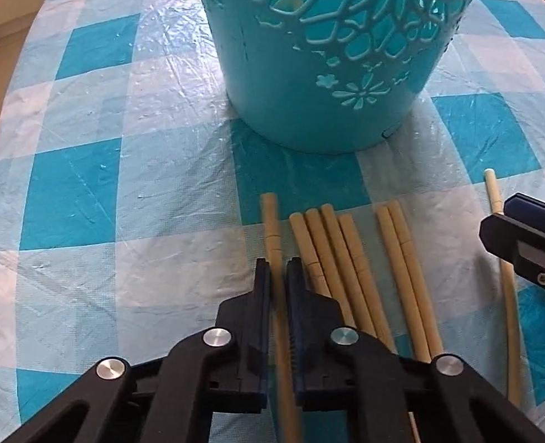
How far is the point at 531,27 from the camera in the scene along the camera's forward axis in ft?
0.634

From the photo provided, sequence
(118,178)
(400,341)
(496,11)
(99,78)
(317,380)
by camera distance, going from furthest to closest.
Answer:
(496,11), (99,78), (118,178), (400,341), (317,380)

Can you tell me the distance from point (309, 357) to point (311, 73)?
3.29 inches

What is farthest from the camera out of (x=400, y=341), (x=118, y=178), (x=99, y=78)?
(x=99, y=78)

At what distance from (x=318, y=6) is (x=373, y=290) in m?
0.098

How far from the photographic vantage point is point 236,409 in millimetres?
73

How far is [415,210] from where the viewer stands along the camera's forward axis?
5.48 inches

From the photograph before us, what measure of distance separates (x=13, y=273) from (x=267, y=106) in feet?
0.462

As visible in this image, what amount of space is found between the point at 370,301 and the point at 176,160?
0.103 m

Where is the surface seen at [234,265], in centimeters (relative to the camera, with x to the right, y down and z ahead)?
(-1.5, 1.7, 13.2)

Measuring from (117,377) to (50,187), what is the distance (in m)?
0.119

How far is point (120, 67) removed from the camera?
0.174 metres

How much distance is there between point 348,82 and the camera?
10.4 centimetres

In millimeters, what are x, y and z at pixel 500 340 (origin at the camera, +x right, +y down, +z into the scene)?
(95, 53, 115)

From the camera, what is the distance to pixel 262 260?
124 millimetres

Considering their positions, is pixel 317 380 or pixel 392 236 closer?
pixel 317 380

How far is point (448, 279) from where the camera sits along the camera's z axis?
0.415ft

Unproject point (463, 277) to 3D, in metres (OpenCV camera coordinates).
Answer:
(0.080, 0.025, 0.127)

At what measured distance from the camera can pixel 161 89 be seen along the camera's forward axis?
0.167 metres

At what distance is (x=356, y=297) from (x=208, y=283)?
56 mm

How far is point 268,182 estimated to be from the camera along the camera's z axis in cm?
14.6

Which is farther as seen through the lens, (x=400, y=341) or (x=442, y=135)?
(x=442, y=135)

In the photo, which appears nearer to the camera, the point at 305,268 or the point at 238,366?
the point at 238,366
